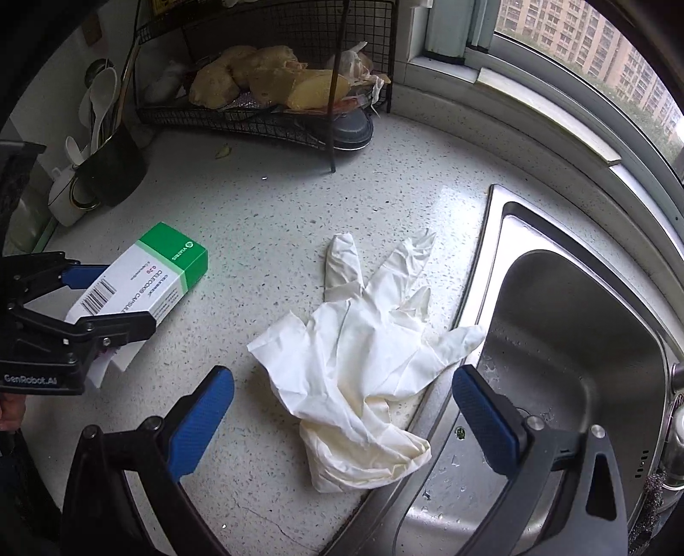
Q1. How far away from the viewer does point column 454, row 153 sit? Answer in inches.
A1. 9.9 inches

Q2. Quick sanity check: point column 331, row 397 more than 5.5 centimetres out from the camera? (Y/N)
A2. Y

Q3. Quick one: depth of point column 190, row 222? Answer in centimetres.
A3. 21.5 centimetres

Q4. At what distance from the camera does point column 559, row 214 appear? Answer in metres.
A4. 0.223 metres

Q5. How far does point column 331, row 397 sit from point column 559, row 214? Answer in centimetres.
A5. 31.7 centimetres

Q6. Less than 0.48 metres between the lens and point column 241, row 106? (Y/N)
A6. Y

